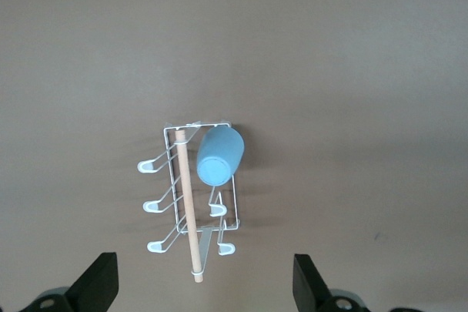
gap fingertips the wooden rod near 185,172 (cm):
29
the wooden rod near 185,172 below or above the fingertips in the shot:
above
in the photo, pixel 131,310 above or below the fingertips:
below
